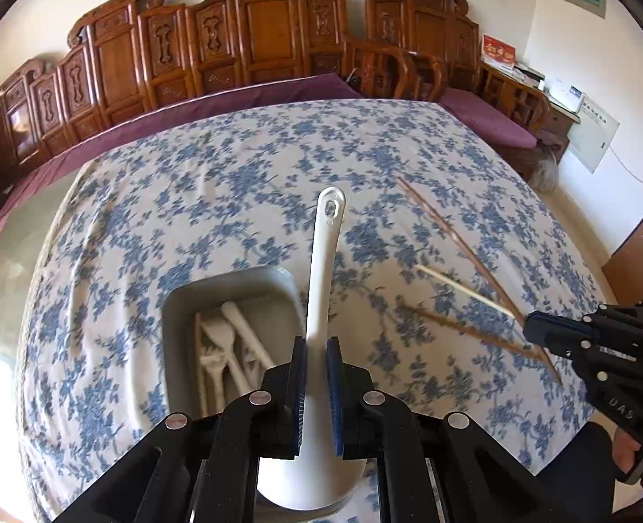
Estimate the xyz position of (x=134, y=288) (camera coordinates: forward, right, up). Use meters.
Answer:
(0.277, -0.230, -0.030)

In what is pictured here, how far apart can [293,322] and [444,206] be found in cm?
27.9

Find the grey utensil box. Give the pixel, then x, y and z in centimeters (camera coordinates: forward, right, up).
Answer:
[228,286], at (24.4, -8.7, -2.2)

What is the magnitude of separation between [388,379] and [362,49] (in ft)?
3.649

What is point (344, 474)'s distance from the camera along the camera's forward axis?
0.093 meters

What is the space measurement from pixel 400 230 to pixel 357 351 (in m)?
0.171

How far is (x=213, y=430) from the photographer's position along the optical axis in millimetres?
66

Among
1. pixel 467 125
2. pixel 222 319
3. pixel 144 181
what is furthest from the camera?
pixel 467 125

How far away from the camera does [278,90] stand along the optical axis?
0.920 metres

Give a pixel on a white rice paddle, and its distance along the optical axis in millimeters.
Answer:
[324, 277], 122 millimeters

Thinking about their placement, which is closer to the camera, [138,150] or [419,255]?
[419,255]

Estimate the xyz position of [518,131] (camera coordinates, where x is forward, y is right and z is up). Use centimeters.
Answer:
(86.7, 86.4, 58.5)

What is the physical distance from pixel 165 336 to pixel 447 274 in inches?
12.07

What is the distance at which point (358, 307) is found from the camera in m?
0.275

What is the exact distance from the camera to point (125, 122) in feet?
2.886

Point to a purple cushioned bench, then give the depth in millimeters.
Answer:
[228, 104], 853 millimeters

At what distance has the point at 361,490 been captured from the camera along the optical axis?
16.9 centimetres

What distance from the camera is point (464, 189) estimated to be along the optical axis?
0.406 meters

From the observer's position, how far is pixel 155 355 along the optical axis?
0.763 feet

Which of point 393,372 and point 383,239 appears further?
point 383,239
